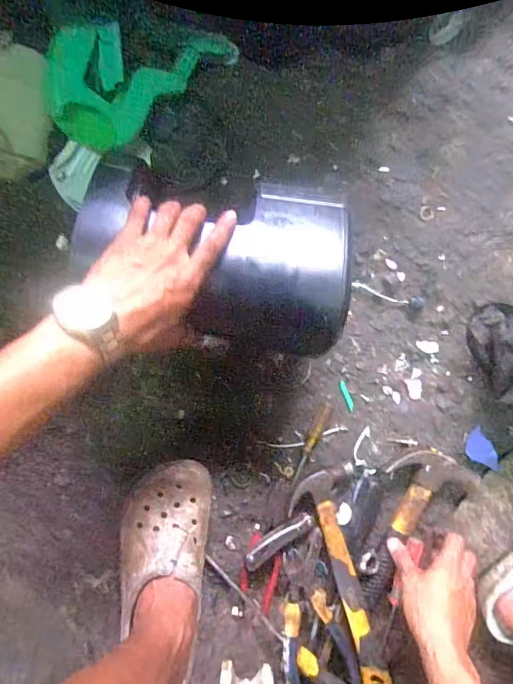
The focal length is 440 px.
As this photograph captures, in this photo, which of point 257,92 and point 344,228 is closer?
point 344,228

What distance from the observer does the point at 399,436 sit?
597 millimetres

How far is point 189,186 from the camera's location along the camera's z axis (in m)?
0.549

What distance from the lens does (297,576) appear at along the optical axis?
0.555 metres

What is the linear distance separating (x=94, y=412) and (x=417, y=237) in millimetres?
487

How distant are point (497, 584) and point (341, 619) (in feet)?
0.694

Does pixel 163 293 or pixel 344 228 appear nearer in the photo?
pixel 163 293

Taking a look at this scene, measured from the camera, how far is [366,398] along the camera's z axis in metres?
0.596

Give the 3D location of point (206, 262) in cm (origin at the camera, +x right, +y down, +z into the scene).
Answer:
(-4.5, -7.2, 40.0)

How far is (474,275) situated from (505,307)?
0.071 meters

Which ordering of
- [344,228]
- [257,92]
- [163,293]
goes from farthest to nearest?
1. [257,92]
2. [344,228]
3. [163,293]

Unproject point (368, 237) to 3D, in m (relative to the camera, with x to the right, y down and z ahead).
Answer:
(0.151, -0.141, 0.598)

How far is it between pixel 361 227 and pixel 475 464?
0.356 m

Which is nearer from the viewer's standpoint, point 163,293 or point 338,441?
point 163,293

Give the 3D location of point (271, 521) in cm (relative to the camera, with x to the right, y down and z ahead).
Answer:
(2.0, 23.6, 58.2)

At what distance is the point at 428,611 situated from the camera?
1.553ft

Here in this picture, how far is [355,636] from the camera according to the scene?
0.557m

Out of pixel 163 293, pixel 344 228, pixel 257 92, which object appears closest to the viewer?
pixel 163 293

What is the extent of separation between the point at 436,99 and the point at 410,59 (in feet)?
0.201

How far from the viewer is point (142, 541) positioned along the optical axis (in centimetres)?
52.0

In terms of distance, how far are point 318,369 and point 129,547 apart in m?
0.320

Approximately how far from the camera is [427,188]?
0.597 metres

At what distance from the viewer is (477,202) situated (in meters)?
0.599
